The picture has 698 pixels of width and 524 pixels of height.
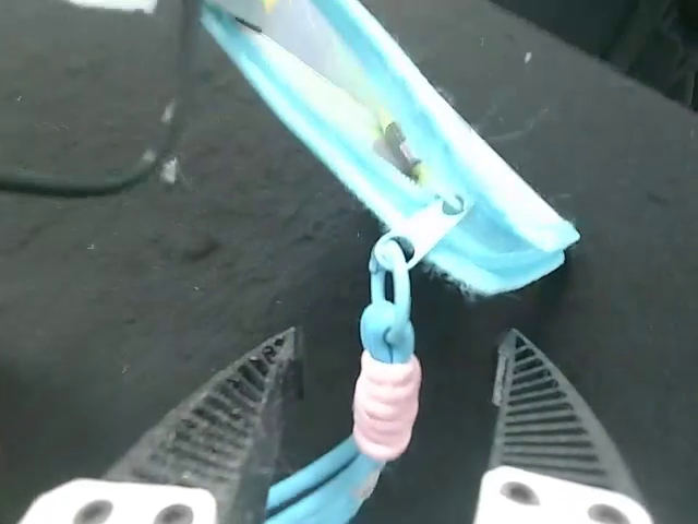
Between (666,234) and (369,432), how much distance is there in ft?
0.842

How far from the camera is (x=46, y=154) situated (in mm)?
282

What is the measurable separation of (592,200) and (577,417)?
251 mm

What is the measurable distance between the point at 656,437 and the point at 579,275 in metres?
0.087

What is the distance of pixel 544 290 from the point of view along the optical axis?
0.261 meters

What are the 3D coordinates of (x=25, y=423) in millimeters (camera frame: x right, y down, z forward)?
(-123, 64, 192)

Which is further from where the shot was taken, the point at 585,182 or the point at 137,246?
the point at 585,182

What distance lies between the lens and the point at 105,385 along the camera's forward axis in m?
0.204

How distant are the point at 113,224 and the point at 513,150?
250 mm

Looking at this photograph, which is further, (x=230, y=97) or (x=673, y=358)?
(x=230, y=97)

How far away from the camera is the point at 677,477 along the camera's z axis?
210 mm

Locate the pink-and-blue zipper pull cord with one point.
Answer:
(387,405)

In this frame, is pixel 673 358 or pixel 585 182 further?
pixel 585 182

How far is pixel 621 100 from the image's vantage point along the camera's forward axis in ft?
1.263

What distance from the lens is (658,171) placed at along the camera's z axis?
335 mm

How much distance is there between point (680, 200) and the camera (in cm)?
32.0

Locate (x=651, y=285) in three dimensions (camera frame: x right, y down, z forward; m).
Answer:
(0.170, 0.016, 0.273)

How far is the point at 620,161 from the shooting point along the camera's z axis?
33.8 centimetres
